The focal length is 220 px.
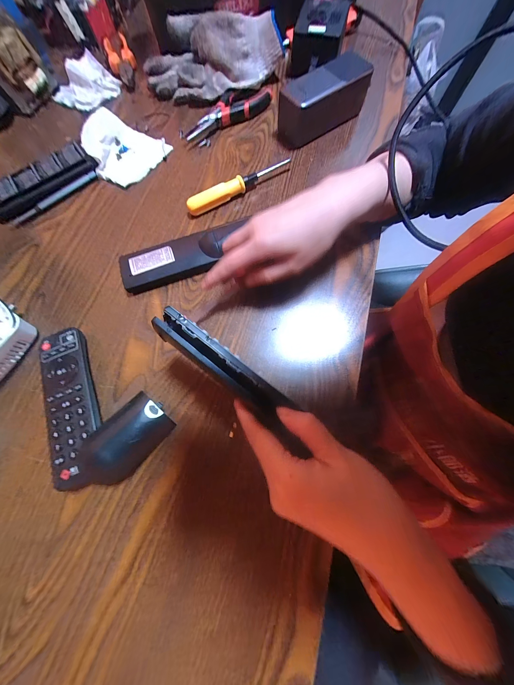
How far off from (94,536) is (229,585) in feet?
0.42

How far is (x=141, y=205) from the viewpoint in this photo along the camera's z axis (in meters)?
0.31

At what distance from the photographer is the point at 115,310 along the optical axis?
0.27 m

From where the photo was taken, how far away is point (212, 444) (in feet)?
0.73

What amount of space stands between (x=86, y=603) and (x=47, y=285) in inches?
12.87

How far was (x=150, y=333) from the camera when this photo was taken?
0.845ft

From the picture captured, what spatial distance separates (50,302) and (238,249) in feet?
0.82

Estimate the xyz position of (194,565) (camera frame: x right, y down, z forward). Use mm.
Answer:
(-54, 192, 190)

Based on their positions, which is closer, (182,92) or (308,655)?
(308,655)

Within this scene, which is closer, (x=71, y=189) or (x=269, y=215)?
(x=269, y=215)

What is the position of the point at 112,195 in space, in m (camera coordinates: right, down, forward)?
(-0.207, -0.211, 0.318)

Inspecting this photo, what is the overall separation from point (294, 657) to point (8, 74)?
0.78 m

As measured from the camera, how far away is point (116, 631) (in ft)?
0.58

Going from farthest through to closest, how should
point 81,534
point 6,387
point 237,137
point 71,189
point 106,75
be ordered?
point 106,75
point 237,137
point 71,189
point 6,387
point 81,534

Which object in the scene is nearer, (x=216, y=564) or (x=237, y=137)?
(x=216, y=564)

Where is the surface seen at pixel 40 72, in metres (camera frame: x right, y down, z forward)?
(-0.356, -0.445, 0.364)

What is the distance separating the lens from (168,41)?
13.90 inches

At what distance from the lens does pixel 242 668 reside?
169mm

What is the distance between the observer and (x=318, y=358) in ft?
0.80

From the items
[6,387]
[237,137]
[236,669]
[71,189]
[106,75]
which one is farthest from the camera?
[106,75]

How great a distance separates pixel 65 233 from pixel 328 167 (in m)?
0.38

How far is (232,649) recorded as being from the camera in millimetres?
173

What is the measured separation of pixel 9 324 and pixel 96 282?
0.307ft
